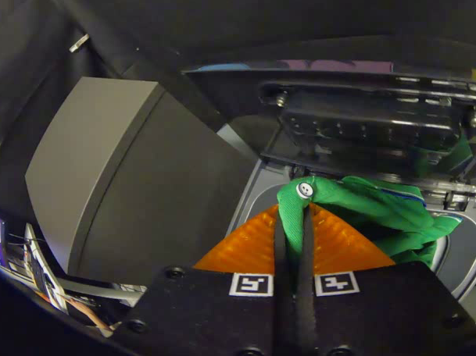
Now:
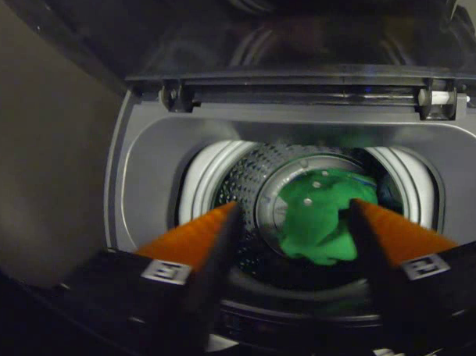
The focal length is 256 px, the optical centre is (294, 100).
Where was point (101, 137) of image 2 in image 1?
[238, 185]
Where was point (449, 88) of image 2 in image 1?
[465, 194]
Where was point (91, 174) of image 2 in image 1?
[226, 209]
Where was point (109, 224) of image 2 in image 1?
hidden
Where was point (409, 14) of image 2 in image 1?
[455, 168]
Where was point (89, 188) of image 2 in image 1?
[222, 218]
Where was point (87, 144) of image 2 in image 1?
[228, 189]
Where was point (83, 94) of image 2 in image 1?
[231, 156]
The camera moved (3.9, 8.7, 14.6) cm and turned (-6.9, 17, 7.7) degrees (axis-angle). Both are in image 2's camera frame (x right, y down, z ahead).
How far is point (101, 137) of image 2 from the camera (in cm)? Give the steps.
In image 1: (238, 185)
Lens distortion: too large to triangulate
Depth by eye ≈ 24.4 cm
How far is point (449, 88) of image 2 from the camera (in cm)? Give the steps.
In image 1: (465, 194)
Lens distortion: too large to triangulate
Depth by eye ≈ 17.2 cm
